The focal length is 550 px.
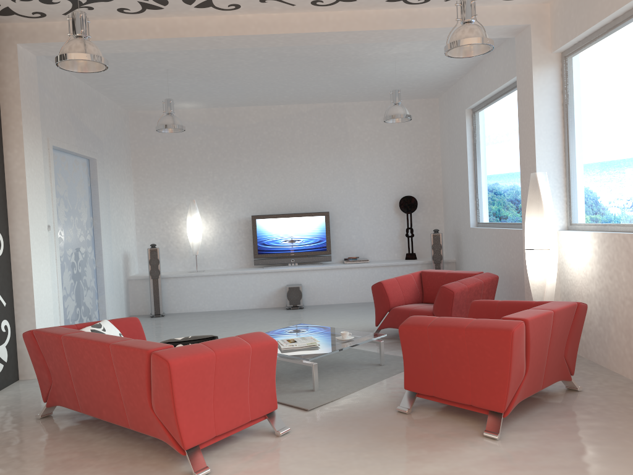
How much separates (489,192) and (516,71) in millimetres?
2261

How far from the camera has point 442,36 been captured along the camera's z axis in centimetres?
579

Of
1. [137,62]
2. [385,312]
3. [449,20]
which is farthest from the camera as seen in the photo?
[137,62]

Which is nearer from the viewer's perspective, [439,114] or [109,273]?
[109,273]

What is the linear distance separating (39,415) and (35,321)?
144 cm

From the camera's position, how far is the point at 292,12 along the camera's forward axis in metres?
5.42

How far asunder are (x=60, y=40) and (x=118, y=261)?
13.4 feet

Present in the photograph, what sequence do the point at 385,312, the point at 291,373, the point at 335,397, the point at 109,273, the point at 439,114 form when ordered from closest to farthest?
the point at 335,397
the point at 291,373
the point at 385,312
the point at 109,273
the point at 439,114

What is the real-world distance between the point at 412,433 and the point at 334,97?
680 cm

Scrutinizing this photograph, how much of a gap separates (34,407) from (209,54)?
4.31 meters

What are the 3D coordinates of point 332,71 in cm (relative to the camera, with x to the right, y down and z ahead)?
(23, -233, 768)

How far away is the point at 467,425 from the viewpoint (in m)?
3.71

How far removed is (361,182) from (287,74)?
2.77 metres

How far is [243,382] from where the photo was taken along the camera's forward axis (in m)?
3.55

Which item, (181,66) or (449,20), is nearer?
(449,20)

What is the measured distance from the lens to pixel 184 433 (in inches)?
125

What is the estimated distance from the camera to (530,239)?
521 centimetres

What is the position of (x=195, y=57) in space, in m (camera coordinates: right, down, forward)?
(-1.48, -2.21, 6.72)

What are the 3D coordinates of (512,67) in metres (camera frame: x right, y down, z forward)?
(2.34, -2.03, 6.53)

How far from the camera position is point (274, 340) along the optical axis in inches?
148

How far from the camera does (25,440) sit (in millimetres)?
3835

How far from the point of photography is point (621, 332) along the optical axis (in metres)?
4.59

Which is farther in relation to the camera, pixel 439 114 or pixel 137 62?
pixel 439 114
